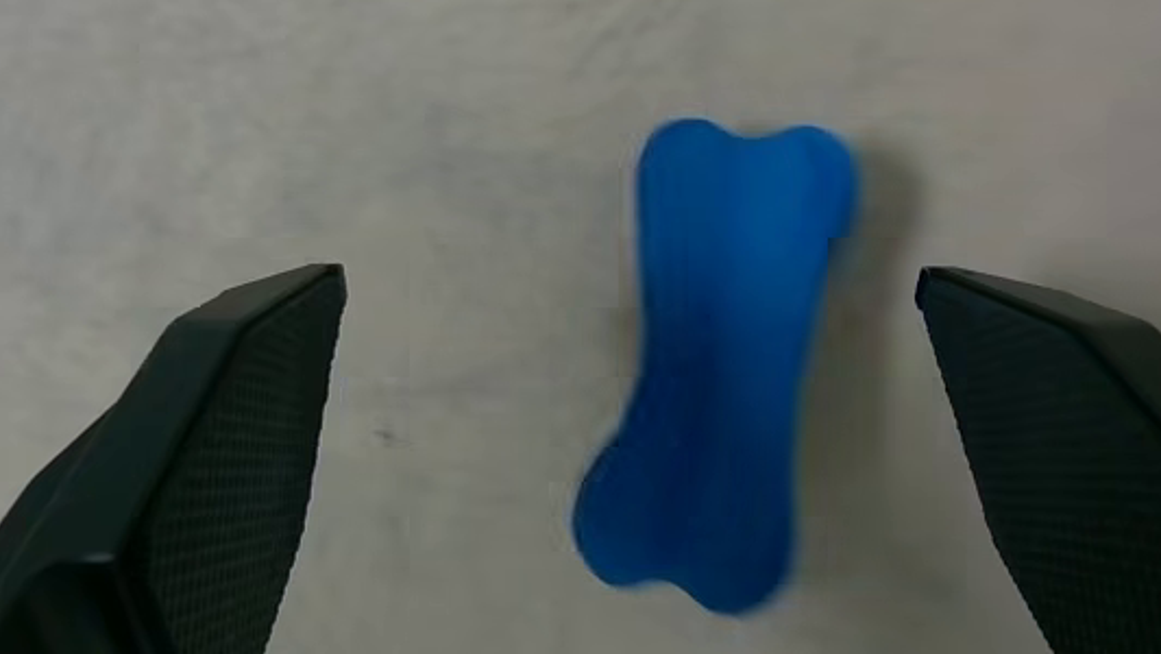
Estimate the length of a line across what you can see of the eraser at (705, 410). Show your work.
Real span: about 6.8 cm
Edge pixels: (673, 585), (756, 137)
Span in pixels = sqrt((756 - 673)^2 + (585 - 137)^2) = 456 px
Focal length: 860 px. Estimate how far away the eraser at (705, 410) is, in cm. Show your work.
Depth = focal length * real span / span in pixels = 860 * 6.8 / 456 = 12.8 cm
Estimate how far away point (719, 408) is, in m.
0.123
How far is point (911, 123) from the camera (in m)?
0.138
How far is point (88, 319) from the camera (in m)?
0.175
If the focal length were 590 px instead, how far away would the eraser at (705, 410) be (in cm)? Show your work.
Depth = focal length * real span / span in pixels = 590 * 6.8 / 456 = 8.8 cm
